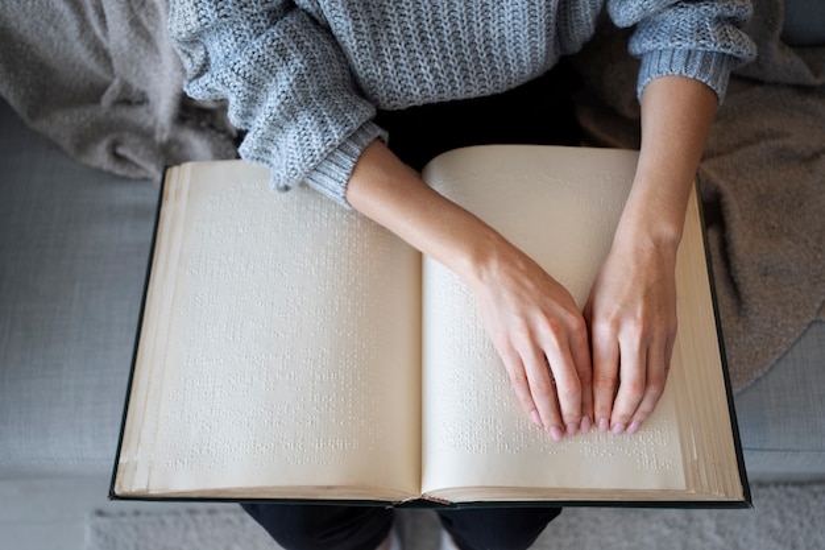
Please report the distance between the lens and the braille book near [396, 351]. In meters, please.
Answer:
0.975 m.
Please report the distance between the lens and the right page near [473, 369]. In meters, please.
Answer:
0.929 m.
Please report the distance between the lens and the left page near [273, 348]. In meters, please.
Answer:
0.956 m.
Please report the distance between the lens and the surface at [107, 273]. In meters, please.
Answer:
1.163 m.
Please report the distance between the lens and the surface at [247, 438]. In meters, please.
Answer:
0.920 m.
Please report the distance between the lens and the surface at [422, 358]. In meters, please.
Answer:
0.983 m.
